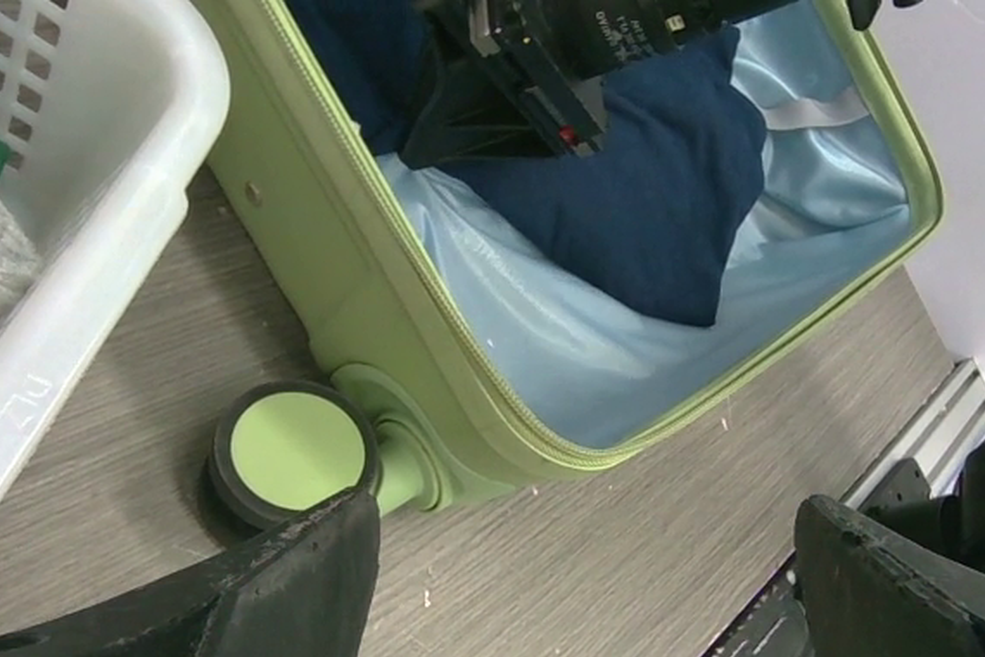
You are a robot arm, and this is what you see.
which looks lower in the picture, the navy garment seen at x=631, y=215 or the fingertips The fingertips
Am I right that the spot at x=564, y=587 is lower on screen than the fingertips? Yes
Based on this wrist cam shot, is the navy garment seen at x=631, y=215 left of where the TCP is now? No
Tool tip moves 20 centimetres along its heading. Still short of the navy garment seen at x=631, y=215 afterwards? Yes
